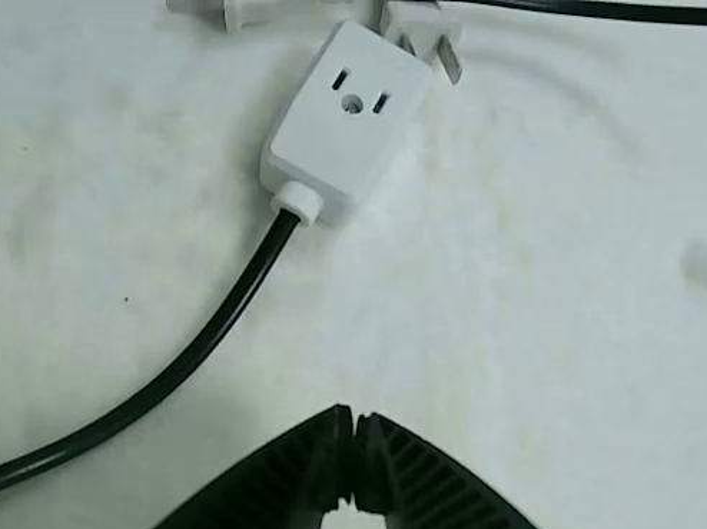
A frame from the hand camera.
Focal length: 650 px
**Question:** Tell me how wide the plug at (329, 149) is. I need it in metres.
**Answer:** 0.028 m.

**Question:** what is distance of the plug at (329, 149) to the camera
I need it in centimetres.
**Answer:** 15.8 cm.

